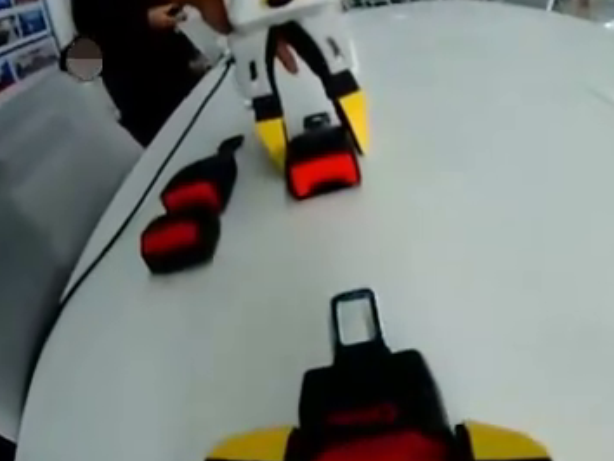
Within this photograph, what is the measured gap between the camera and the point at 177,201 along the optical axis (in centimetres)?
26.1

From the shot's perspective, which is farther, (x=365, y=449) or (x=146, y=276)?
(x=146, y=276)

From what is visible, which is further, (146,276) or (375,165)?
(375,165)

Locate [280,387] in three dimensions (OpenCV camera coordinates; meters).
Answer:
(-0.013, 0.068, 0.151)

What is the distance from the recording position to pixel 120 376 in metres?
0.180

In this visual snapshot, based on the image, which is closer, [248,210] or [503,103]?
[248,210]

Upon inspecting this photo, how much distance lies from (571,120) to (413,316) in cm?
26.8

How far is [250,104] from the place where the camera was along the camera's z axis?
0.918 ft

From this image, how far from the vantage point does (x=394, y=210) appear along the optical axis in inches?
8.84

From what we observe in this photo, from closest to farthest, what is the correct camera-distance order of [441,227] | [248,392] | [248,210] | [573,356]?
[573,356] → [248,392] → [441,227] → [248,210]

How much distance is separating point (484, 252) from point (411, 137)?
14.8 centimetres

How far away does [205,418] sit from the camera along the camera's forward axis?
5.80 inches

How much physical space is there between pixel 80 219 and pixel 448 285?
384 millimetres

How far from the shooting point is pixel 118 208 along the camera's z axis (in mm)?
358

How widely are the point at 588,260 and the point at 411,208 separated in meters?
0.111

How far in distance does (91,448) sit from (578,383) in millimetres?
238

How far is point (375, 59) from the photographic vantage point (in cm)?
54.4

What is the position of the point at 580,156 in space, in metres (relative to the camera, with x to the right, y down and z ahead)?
(0.206, -0.064, 0.222)

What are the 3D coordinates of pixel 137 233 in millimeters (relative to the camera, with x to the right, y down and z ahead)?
(-151, -1, 301)

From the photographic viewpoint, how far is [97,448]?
0.477ft

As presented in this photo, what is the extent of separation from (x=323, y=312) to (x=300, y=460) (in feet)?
0.286

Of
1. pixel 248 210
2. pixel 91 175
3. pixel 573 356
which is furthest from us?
pixel 91 175

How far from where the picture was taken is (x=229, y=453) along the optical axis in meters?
0.083
